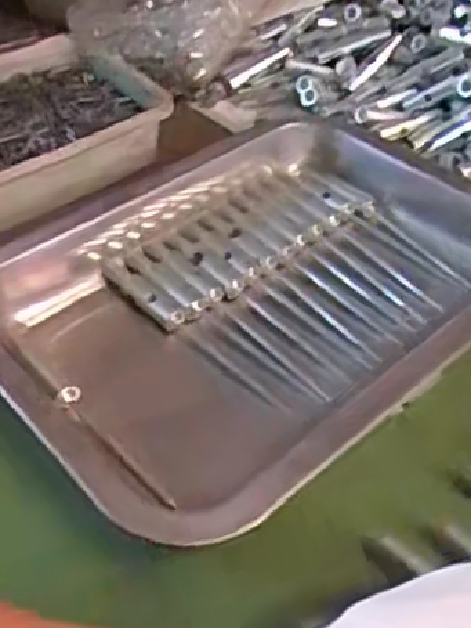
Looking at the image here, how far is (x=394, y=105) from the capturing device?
511mm

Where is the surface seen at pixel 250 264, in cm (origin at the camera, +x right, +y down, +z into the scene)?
(0.8, -2.5, 42.8)

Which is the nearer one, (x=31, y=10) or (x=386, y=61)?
(x=386, y=61)

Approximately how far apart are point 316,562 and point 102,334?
0.150 metres

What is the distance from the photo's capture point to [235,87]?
562mm

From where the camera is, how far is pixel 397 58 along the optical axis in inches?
20.86

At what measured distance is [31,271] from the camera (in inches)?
15.91

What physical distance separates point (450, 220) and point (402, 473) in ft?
0.491

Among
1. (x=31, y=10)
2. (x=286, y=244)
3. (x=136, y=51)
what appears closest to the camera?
(x=286, y=244)

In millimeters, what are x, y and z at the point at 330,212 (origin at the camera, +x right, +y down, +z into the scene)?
(54, -57, 464)

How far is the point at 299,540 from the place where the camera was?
0.339 metres

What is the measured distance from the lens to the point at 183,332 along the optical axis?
16.03 inches

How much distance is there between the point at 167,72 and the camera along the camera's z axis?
551 millimetres

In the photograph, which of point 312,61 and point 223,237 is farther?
point 312,61

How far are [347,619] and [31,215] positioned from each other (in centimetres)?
29.3

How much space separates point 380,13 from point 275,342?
277 millimetres

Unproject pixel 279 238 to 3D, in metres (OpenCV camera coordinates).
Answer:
(0.024, -0.040, 0.441)

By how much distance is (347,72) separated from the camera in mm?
531

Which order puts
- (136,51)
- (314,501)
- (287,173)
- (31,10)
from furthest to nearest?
(31,10) → (136,51) → (287,173) → (314,501)

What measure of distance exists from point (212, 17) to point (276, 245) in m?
0.213

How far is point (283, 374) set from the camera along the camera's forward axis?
39.4cm

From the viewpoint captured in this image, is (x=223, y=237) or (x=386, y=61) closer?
(x=223, y=237)

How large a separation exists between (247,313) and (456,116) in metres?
0.189
